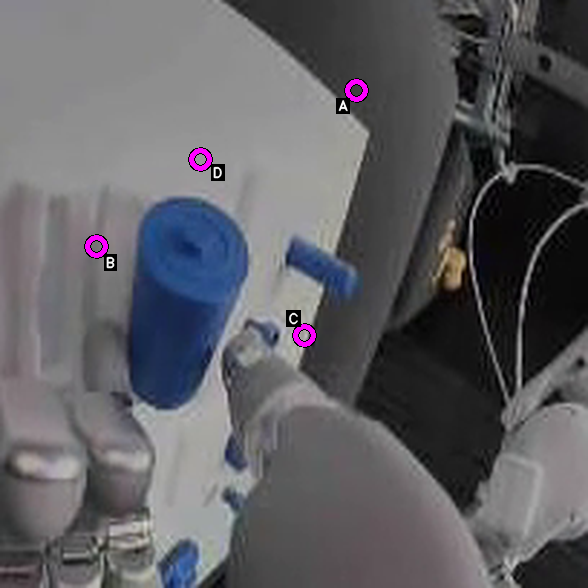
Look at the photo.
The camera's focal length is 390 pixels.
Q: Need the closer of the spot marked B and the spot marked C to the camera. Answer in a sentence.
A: The spot marked B is closest.
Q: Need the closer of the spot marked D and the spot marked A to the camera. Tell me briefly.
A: Closer: the spot marked D
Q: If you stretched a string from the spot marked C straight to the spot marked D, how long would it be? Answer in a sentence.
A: My estimate is 203 millimetres.
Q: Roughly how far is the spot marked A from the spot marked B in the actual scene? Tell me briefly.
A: Estimated: 220 millimetres.
